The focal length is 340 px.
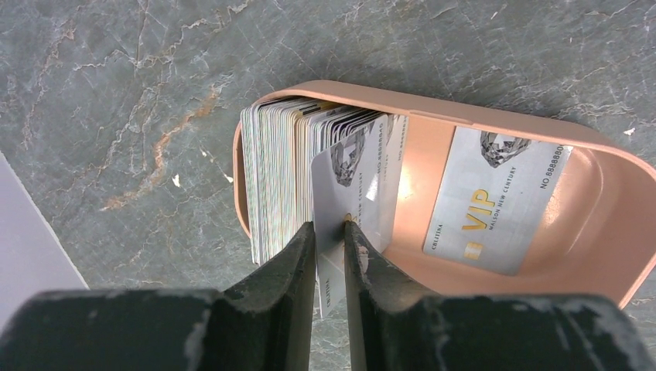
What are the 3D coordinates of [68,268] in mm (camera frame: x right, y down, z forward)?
(-283, 88, 354)

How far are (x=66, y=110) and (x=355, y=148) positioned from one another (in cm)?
24.9

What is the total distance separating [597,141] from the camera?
123mm

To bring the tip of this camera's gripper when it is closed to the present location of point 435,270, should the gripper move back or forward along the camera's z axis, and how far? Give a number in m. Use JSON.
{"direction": "forward", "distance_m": 0.047}

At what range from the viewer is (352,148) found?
136mm

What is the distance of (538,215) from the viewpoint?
17.4 centimetres

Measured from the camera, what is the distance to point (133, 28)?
0.681 ft

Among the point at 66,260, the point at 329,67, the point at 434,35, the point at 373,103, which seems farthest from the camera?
the point at 66,260

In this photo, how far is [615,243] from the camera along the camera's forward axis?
15.8 cm

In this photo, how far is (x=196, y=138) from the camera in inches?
9.00

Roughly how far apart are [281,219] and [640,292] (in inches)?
7.78

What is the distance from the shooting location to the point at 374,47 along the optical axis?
0.17 m

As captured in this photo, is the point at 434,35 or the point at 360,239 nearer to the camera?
the point at 360,239

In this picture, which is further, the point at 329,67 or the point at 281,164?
the point at 329,67

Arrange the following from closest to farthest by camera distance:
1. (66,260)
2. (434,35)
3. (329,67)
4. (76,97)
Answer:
1. (434,35)
2. (329,67)
3. (76,97)
4. (66,260)

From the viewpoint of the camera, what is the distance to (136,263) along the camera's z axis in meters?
0.31

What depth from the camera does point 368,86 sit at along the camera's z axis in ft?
0.59

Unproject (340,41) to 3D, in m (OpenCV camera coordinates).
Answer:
(0.004, -0.076, 0.173)

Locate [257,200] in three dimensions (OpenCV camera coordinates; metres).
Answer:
(-0.036, 0.007, 0.160)

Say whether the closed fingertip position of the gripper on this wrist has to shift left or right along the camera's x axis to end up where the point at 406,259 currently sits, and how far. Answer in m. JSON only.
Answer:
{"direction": "right", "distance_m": 0.047}

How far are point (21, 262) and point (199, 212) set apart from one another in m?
0.27

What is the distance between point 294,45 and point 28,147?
268 mm

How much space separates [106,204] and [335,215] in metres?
0.24

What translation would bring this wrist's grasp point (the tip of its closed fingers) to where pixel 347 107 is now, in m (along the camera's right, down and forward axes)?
(0.009, -0.055, 0.003)

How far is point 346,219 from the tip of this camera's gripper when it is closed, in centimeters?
0.9

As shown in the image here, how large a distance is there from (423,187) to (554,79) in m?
0.08
